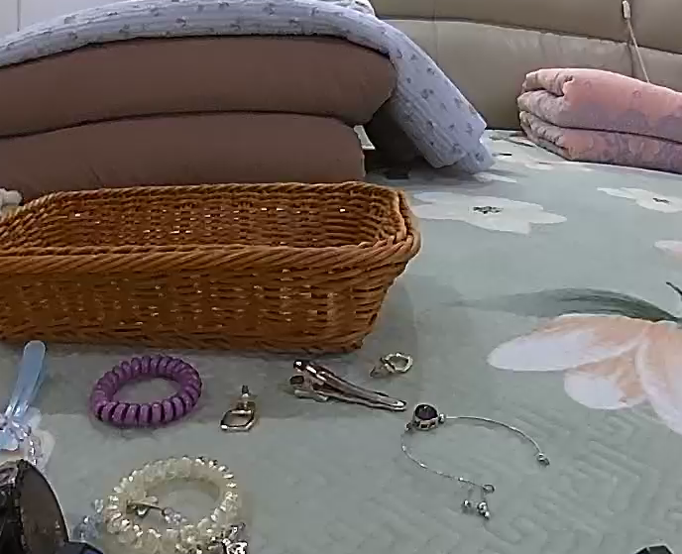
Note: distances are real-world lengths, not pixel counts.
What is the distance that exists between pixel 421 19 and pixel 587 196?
115.5 cm

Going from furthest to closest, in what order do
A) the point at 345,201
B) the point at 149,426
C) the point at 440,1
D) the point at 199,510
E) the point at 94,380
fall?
the point at 440,1 → the point at 345,201 → the point at 94,380 → the point at 149,426 → the point at 199,510

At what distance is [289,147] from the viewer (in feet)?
2.629

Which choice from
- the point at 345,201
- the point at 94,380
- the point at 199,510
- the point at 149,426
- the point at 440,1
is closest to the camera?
the point at 199,510

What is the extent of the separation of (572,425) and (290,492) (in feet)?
0.429

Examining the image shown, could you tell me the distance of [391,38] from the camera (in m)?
0.803

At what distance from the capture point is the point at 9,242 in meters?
0.387

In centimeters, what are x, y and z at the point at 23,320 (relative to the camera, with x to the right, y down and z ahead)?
(-18.7, 2.0, 32.5)

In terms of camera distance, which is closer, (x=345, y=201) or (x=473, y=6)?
(x=345, y=201)

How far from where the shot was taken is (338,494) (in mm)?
213

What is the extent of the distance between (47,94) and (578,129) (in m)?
1.112

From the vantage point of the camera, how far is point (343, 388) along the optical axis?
0.283 metres

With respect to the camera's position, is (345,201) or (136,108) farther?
(136,108)

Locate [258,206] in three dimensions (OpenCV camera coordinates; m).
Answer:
(-0.062, -0.054, 0.457)

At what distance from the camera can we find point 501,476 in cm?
22.3

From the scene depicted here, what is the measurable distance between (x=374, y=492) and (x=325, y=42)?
2.337 feet

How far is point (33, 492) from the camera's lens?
164mm

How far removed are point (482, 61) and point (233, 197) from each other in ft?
5.028

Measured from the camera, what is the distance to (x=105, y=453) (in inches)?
9.37

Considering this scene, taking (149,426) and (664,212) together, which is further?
(664,212)

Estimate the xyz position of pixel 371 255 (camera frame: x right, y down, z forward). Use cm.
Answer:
(1.4, -1.0, 28.4)

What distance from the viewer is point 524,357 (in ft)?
1.056
